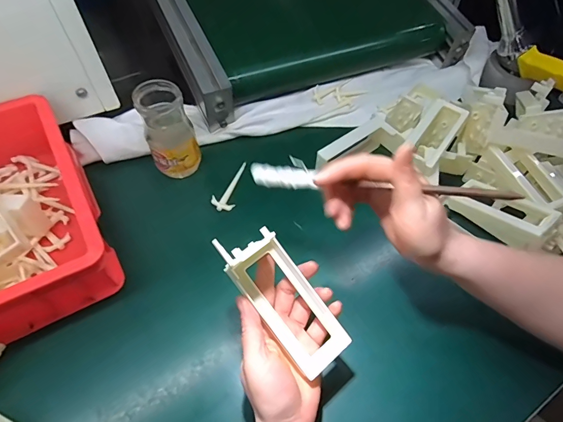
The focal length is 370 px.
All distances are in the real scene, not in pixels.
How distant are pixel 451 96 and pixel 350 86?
0.602 ft

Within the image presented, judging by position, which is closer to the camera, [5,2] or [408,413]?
[408,413]

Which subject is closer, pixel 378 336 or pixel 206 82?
pixel 378 336

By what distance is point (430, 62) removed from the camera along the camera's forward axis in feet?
2.190

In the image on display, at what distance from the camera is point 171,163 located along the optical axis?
49.5 centimetres

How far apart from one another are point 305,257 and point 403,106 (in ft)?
0.877

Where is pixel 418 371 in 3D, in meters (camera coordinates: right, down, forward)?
(0.147, 0.173, 0.383)

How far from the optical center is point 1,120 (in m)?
0.493

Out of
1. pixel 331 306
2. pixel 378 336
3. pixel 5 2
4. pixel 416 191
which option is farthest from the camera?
pixel 5 2

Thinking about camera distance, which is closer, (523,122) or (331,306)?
(331,306)

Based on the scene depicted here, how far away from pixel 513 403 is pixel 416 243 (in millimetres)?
217

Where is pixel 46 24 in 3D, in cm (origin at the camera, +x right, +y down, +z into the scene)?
(-29.4, -23.7, 49.6)

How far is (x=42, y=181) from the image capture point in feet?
1.639

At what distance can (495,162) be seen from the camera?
0.470 meters

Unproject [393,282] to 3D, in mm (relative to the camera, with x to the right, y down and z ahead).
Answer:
(137, 88, 438)

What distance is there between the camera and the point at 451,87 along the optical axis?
2.049 ft

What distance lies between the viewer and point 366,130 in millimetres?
525

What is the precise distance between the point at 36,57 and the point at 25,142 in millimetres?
111

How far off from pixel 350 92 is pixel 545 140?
0.301 meters

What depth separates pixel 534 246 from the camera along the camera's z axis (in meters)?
0.392

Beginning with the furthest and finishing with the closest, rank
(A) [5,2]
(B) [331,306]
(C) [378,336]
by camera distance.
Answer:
(A) [5,2] > (C) [378,336] > (B) [331,306]

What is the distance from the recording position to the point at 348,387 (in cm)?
37.8

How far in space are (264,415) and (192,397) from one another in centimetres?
11.3
